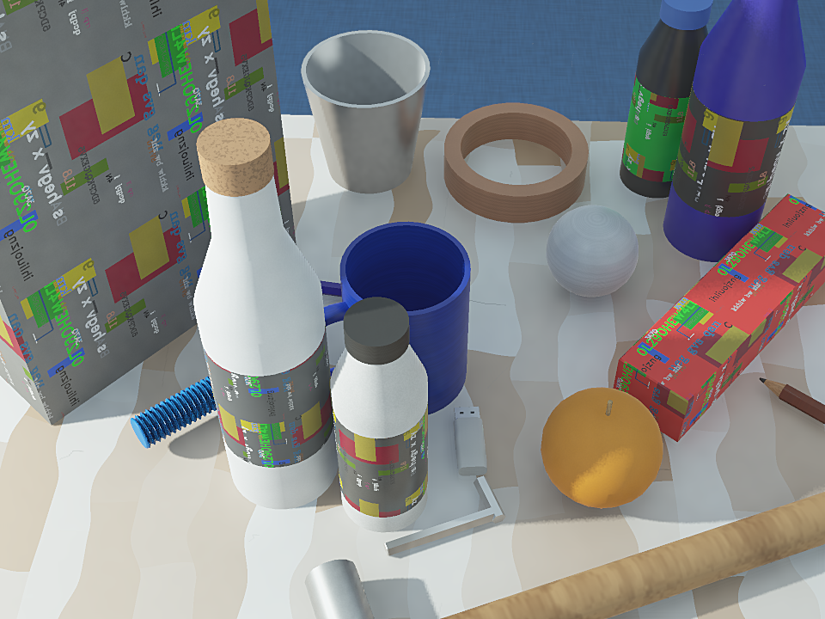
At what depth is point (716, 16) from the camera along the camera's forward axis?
2083 mm

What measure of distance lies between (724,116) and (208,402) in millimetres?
336

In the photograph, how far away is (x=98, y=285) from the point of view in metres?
0.628

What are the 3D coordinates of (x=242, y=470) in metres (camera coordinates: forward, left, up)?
(0.605, 0.089, -0.085)

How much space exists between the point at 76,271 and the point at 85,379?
8.0cm

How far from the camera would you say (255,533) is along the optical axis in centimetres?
61.2

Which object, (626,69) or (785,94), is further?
(626,69)

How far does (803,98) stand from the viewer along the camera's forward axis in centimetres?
192.2

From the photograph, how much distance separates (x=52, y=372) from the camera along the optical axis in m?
0.637

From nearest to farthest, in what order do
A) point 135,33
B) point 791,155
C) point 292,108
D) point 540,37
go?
point 135,33, point 791,155, point 292,108, point 540,37

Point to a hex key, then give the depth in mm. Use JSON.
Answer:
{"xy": [455, 524], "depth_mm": 606}

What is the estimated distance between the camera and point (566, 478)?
0.592 m

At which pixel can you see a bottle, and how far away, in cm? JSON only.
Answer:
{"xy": [381, 418], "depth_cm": 53.7}

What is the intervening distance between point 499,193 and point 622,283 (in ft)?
0.350

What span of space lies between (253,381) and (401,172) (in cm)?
28.6

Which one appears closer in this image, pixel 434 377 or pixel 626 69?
pixel 434 377

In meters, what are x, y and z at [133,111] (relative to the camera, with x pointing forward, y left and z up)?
(0.580, 0.141, 0.100)

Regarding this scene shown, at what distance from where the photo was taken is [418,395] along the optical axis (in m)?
0.543

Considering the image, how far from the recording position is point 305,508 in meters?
0.622
